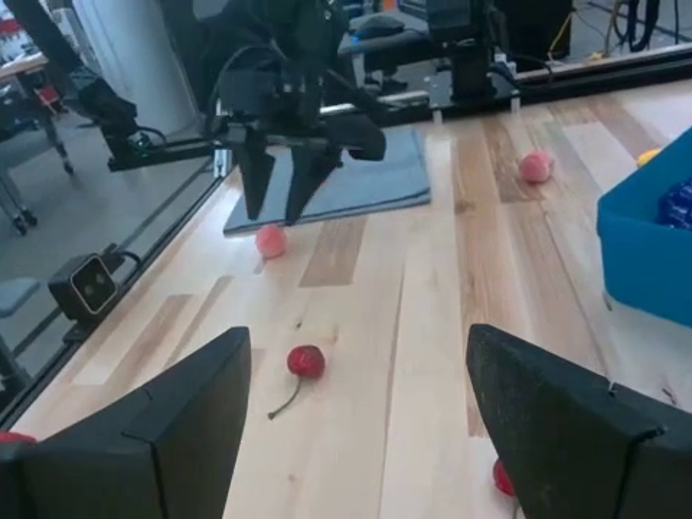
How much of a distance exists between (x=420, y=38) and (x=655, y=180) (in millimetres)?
765

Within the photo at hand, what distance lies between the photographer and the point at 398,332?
0.332 metres

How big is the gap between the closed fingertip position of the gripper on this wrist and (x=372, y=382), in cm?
19.8

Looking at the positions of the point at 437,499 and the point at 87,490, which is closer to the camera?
the point at 87,490

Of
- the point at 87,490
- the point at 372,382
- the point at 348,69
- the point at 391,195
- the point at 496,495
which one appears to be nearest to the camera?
the point at 87,490

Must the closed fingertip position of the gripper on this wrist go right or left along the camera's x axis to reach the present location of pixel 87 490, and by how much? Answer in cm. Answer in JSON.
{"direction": "left", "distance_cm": 2.7}

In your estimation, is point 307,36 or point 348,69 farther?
point 348,69

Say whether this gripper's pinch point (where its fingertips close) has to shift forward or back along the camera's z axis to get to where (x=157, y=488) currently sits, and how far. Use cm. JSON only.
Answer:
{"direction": "back", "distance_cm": 5.3}

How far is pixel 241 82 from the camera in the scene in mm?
376

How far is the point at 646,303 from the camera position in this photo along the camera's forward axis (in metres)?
0.302

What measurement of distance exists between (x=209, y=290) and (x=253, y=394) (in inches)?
5.78

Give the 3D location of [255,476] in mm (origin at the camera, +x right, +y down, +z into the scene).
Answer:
(-50, 121, 255)

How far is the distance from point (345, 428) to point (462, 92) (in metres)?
0.566

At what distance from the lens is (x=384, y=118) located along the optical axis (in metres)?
0.719

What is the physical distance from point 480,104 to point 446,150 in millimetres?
131

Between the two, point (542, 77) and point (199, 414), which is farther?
point (542, 77)

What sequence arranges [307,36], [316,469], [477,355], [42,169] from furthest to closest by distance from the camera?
[42,169]
[307,36]
[316,469]
[477,355]

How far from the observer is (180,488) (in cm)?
6.4

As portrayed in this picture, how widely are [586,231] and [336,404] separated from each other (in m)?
0.254

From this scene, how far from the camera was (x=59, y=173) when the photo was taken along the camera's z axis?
3.499m

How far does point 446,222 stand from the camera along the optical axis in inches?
17.59

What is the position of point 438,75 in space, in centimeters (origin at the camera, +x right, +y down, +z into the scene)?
(15.5, -30.9, 79.7)

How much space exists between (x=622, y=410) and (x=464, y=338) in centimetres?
25.4

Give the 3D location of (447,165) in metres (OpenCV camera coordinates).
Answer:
(0.118, -0.111, 0.558)

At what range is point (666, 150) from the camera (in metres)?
0.342

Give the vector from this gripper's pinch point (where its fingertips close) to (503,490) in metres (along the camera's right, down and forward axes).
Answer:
(0.070, 0.089, 0.111)

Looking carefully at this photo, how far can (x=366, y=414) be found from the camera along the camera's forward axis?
0.277 metres
